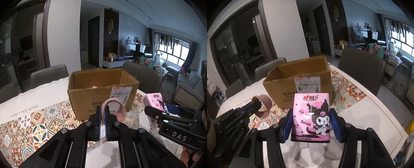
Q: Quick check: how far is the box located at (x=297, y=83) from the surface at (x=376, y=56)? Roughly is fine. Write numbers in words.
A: Forty-three centimetres
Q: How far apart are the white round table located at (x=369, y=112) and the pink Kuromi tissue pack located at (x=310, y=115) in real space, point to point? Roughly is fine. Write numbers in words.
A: Twenty-six centimetres
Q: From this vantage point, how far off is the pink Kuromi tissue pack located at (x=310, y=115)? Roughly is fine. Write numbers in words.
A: Ten centimetres
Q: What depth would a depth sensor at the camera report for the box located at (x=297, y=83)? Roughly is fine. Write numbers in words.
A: Twenty-three centimetres
